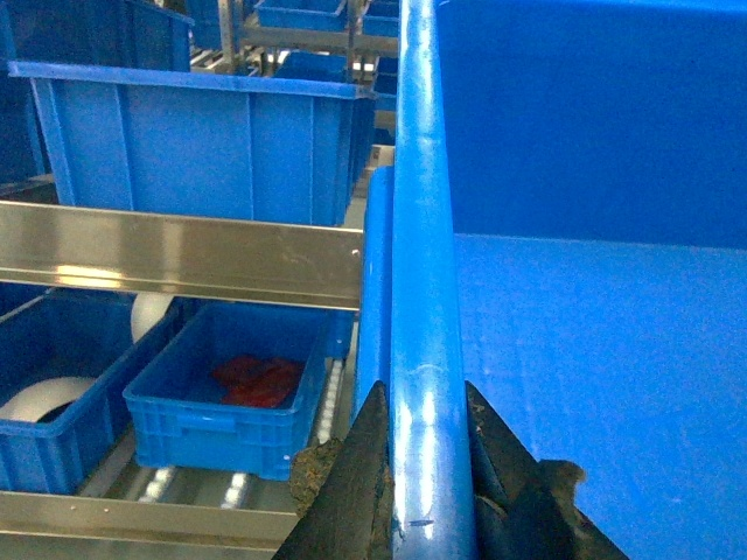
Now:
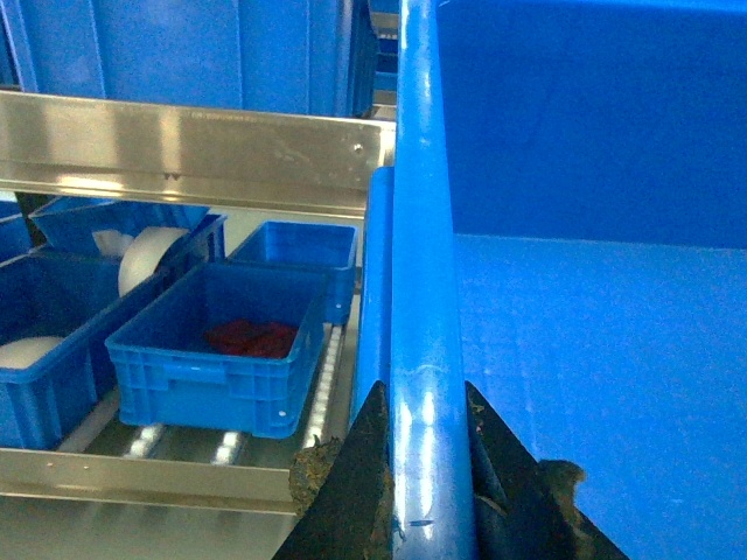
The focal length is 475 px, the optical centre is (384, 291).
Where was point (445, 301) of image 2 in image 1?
moved
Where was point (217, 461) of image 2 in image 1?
[226, 503]
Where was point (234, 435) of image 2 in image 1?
[242, 476]
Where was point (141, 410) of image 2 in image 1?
[156, 453]
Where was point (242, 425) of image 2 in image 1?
[249, 467]
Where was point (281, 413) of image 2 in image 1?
[286, 457]
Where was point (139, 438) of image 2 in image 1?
[153, 479]
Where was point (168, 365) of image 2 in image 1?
[182, 415]
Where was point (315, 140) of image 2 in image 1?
[318, 245]
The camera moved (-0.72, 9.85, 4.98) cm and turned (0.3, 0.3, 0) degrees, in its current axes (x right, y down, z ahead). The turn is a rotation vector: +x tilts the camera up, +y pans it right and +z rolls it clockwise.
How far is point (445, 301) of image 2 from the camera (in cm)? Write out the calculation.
In image 1: it moved, so can't triangulate
Depth by eye ≈ 10.5 cm
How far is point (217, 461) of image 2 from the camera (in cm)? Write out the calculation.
In image 1: (226, 503)
Lens distortion: small
Without the rotation = (226, 503) rotated by (-0.3, -0.3, 0) degrees = (223, 506)
Shift in y = 506 − 461 = 45 px
Pixels from centre = 506 − 291 = 215 px
Depth = (focal length × move down − pixels from centre × move ahead) ÷ shift = (475 × 9.85 − 215 × 4.98) ÷ 45 = (4678.75 − 1070.7) ÷ 45 = 3608.05 ÷ 45 = 80.2 cm
